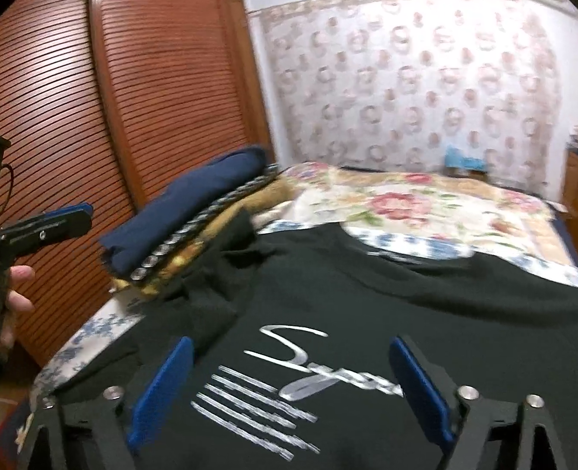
For this image, determine the depth of the black T-shirt @ x=379, y=316. Tell me briefly. Answer: 27.6cm or so.
From the camera's point of view, which is nearer: point x=504, y=179 or point x=305, y=86? Tell me briefly. Answer: Going with point x=504, y=179.
What's the camera depth reading for point x=178, y=347? Tell me briefly. Answer: Maybe 9.6cm.
How far does point x=460, y=292 lie from the point of view of this shot? Tell me briefly. Answer: 26.5cm from the camera.
Tell me the distance between the black T-shirt @ x=379, y=316 and point x=504, y=179. Tell me briefly. Answer: 178.8cm or so.
Say the depth of point x=176, y=52. Tell me briefly. Answer: Roughly 82.7cm.
Depth estimate for point x=253, y=332, please. Tell me briefly. Answer: Its depth is about 29.2cm.
